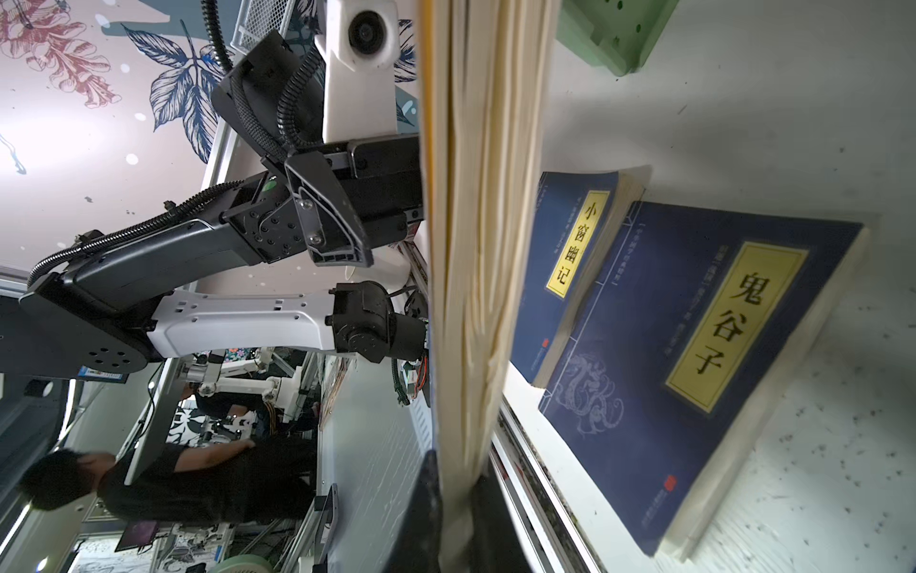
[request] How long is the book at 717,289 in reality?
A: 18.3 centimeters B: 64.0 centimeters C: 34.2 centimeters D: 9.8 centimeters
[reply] A: 18.3 centimeters
